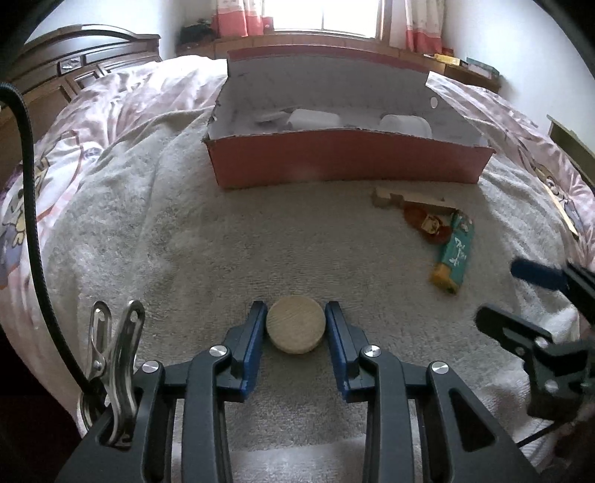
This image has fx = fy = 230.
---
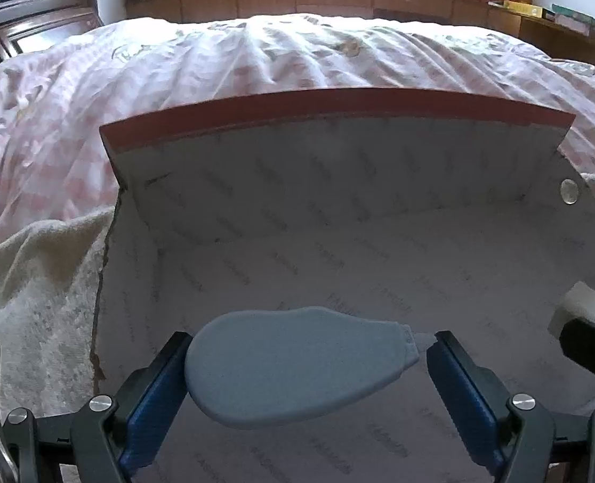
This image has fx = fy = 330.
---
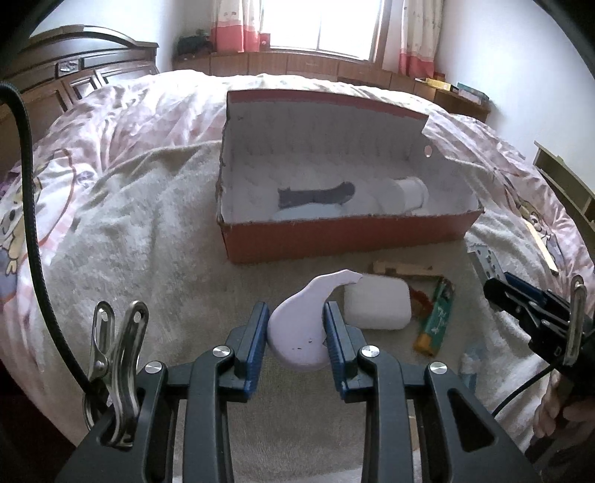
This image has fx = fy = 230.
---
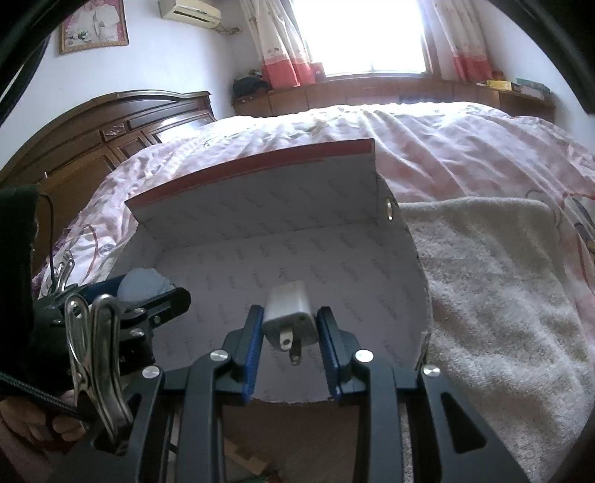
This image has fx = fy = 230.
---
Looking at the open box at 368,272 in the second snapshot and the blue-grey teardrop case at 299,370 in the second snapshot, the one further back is the open box.
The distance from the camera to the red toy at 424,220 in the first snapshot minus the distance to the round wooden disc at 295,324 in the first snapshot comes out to 0.038m.
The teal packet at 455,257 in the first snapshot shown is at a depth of 0.133m.
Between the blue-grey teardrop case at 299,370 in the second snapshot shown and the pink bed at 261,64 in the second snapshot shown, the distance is 0.349m.
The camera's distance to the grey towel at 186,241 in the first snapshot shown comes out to 0.147m.
